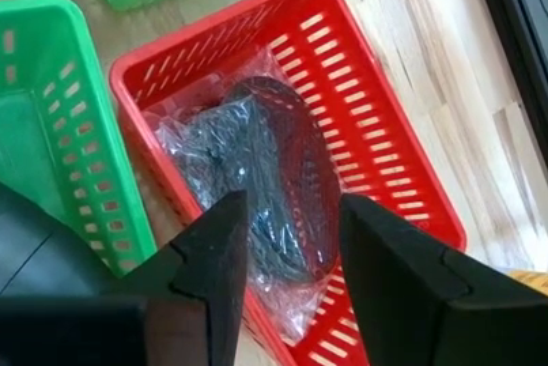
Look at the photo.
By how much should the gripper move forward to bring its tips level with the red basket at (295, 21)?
12 centimetres.
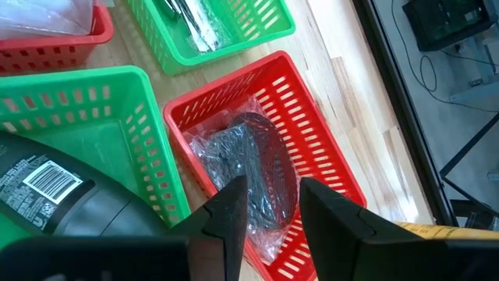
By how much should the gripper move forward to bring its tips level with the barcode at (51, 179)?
2 centimetres.
